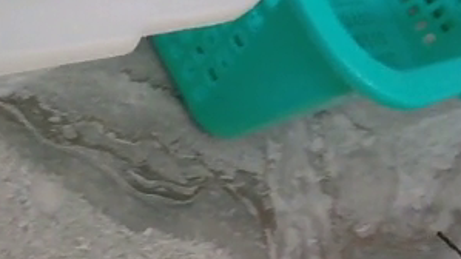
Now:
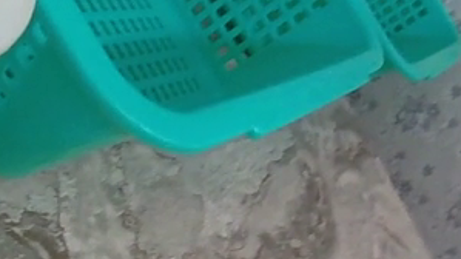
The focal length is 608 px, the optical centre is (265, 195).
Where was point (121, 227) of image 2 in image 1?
[320, 191]
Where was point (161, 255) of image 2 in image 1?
[356, 221]
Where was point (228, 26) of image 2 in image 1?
[428, 0]
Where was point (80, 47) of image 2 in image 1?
[313, 5]
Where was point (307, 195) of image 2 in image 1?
out of view
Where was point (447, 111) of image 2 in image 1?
out of view
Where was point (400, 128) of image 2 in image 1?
out of view
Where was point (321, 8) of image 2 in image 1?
out of view
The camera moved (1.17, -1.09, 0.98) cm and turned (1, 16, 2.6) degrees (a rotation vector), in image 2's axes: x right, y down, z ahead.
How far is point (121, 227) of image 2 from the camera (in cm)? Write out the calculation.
Same point in image 1: (320, 191)
Lens distortion: small
Corrected for the turn = (320, 191) rotated by (-1, -16, -2.6) degrees = (149, 203)
Parallax in x = 149 - 121 = 28 px
Pixels from centre = 149 - 265 = -116 px
Depth = (focal length * move right - pixels from centre * move ahead) / parallax = (608 * 1.17 - (-116) * 0.98) / 28 = (711.36 - (-113.68)) / 28 = 825.04 / 28 = 29.5 cm
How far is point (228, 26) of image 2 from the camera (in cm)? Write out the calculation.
Same point in image 1: (428, 0)
Lens distortion: small
Corrected for the turn = (428, 0) rotated by (-1, -16, -2.6) degrees = (246, 15)
Parallax in x = 246 - 228 = 18 px
Pixels from centre = 246 - 265 = -19 px
Depth = (focal length * move right - pixels from centre * move ahead) / parallax = (608 * 1.17 - (-19) * 0.98) / 18 = (711.36 - (-18.62)) / 18 = 729.98 / 18 = 40.6 cm
